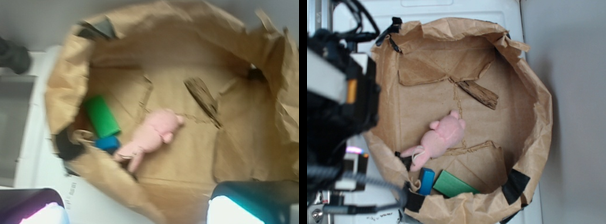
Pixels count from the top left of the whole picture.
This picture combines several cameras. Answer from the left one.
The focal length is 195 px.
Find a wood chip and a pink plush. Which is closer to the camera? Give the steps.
Wood chip: pixel (203, 98), depth ≈ 26.5 cm
Pink plush: pixel (152, 135), depth ≈ 23.1 cm
Compare the depths: 23.1 < 26.5
Answer: pink plush
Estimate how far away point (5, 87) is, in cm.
33.7
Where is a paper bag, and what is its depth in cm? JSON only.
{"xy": [280, 76], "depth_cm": 17.5}
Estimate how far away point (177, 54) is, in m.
0.277
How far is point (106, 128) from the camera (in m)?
0.266
